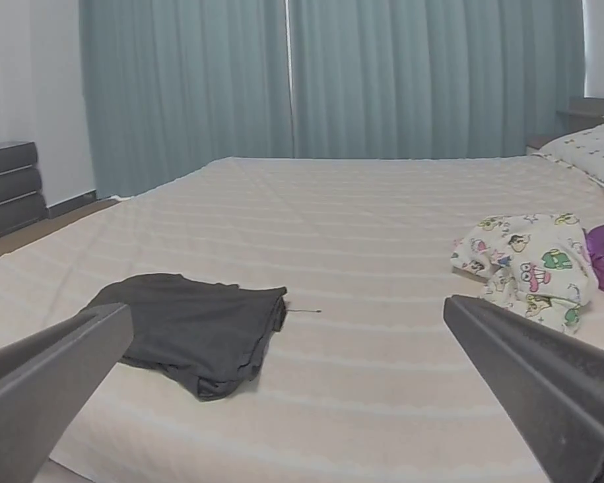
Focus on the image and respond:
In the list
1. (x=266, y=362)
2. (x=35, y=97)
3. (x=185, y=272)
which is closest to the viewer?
(x=266, y=362)

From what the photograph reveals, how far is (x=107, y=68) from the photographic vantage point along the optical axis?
2.009 m

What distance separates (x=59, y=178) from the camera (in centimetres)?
209.7

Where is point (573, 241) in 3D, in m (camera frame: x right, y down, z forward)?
(0.446, 0.027, 0.495)

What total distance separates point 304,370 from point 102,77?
2.521 m

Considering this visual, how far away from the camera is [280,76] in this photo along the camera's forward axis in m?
1.799

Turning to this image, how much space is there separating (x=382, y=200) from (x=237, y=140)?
1282 mm

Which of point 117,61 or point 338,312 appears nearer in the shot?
point 338,312

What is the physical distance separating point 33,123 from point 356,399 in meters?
2.484

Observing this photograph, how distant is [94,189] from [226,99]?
1389 mm

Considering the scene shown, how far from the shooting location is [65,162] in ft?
6.914

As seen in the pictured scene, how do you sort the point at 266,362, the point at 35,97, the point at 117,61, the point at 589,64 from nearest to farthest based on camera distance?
the point at 266,362 < the point at 589,64 < the point at 35,97 < the point at 117,61

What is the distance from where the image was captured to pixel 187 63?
1.881 metres

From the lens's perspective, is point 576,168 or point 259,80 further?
point 259,80

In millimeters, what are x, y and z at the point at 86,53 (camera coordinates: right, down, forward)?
(-1626, -1306, 1988)

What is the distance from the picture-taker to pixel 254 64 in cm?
180.2

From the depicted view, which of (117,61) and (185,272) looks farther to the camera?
(117,61)

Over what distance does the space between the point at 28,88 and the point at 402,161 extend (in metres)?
2.378

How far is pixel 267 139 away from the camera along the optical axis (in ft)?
6.498

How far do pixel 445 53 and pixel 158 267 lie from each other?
1713mm

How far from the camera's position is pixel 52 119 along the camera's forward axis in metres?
1.914

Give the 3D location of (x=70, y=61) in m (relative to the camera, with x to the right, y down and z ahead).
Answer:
(-1.705, -1.209, 1.913)

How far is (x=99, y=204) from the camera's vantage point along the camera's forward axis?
2.391 m
